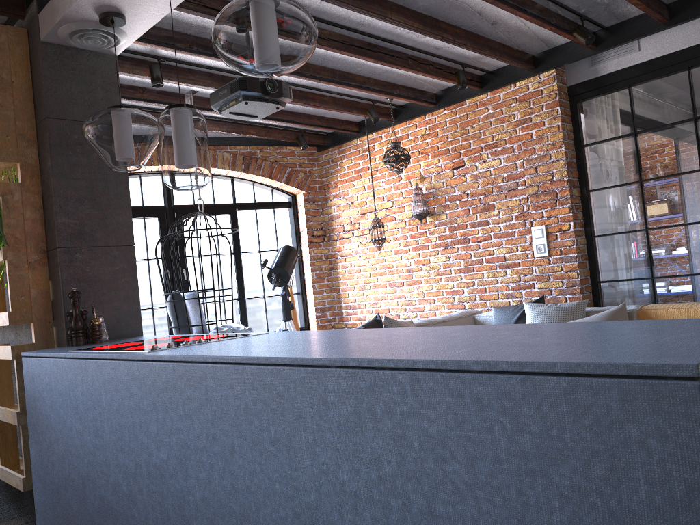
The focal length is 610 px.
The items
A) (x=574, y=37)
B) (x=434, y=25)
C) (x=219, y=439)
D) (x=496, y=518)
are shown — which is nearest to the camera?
(x=496, y=518)

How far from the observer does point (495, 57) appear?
460cm

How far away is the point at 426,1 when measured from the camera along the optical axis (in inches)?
151

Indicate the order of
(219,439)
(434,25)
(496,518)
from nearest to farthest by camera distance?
(496,518) < (219,439) < (434,25)

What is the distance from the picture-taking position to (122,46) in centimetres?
328

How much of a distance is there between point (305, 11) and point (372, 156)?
444 centimetres

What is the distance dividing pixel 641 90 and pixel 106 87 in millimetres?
3816

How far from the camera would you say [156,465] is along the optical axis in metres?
1.95

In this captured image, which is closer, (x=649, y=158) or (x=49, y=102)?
(x=49, y=102)

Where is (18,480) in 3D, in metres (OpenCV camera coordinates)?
(-1.67, 1.08, 3.05)

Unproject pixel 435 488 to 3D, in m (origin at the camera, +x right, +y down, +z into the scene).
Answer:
(0.16, 0.41, 1.13)

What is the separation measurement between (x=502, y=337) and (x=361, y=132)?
531 cm

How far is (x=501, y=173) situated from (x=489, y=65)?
3.01 feet

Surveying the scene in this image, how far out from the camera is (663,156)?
455 cm

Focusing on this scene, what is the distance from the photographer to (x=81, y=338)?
295 centimetres

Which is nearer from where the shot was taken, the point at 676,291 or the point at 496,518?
the point at 496,518

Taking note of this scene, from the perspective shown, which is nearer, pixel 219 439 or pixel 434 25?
pixel 219 439

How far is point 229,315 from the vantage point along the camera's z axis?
43.5m

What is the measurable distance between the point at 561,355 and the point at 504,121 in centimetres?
460

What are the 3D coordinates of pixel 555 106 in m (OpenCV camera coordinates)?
(1.67, -1.30, 4.93)

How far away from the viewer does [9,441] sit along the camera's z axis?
11.1 feet

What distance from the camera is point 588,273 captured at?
4.97m

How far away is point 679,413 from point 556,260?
4.36 m
